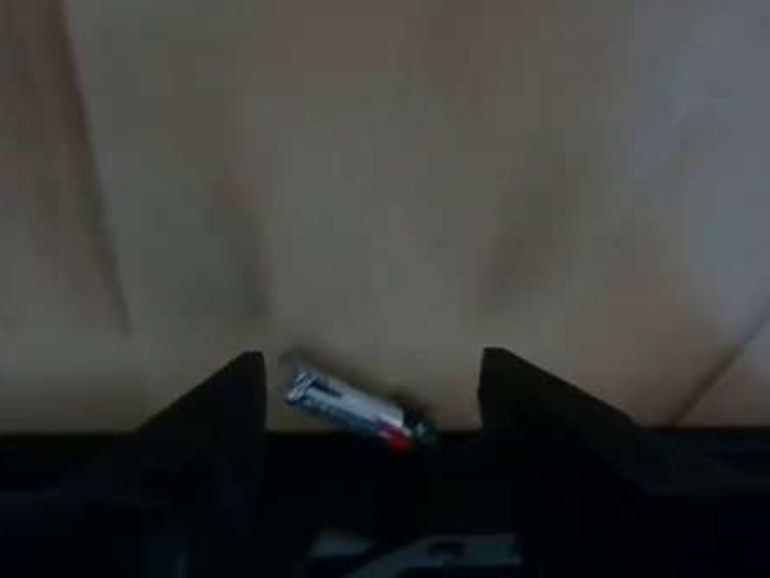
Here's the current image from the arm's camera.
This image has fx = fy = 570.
What's the lateral misalignment of the small battery at pixel column 352, row 409 relative to the jaws? Measure in mm. No need to be exact. 1 mm to the left
In the eye-in-hand camera, how far vertically is the small battery at pixel column 352, row 409 from the gripper's approach line? Measure in mm. No need to be exact. 18 mm down
What's the forward offset of the small battery at pixel column 352, row 409 from the fingertips along the tool axis? Measure in mm. No need to be exact. 13 mm
